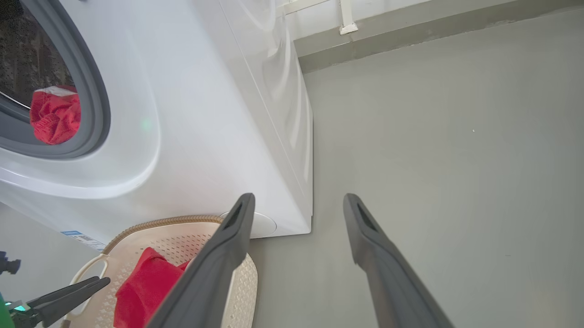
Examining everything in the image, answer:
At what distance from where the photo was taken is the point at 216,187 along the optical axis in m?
0.342

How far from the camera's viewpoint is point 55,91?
1.235ft

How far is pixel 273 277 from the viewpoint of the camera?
1.432ft

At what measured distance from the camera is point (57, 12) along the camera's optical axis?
0.191 m

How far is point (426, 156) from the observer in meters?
0.509

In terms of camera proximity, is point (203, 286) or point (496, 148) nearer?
point (203, 286)

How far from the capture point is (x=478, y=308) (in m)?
0.311

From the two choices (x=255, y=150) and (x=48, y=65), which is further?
(x=48, y=65)

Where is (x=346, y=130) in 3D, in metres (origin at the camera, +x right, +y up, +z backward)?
(0.165, 0.154, -0.656)

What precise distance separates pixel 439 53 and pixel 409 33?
148 millimetres

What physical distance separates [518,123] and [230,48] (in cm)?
63.7

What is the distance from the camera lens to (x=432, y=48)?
800 millimetres

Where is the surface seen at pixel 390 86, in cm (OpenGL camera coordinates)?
(32.9, 31.6, -72.9)

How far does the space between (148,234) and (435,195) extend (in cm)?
57.5

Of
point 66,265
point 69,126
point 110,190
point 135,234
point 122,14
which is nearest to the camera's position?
point 122,14

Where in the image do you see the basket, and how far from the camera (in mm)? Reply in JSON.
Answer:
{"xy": [150, 224], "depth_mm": 420}

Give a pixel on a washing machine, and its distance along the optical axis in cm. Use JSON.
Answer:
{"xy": [205, 114], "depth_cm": 24.3}

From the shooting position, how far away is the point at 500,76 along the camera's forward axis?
601 millimetres

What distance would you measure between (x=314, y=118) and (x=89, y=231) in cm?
66.7
